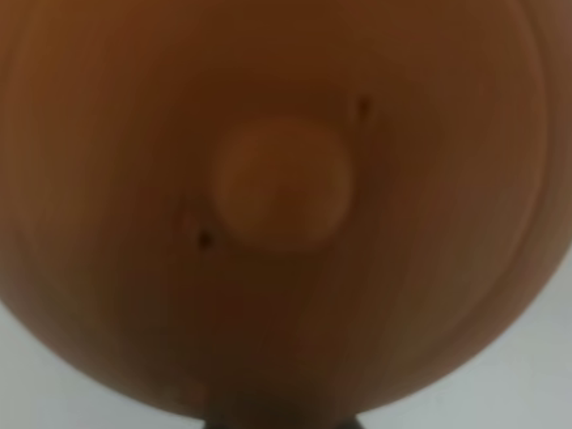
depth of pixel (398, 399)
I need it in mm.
170 mm, roughly.
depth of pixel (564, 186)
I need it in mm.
159 mm, roughly.
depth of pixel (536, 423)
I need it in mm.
176 mm, roughly.
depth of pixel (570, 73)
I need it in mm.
152 mm, roughly.
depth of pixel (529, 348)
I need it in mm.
170 mm, roughly.
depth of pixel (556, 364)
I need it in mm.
172 mm, roughly.
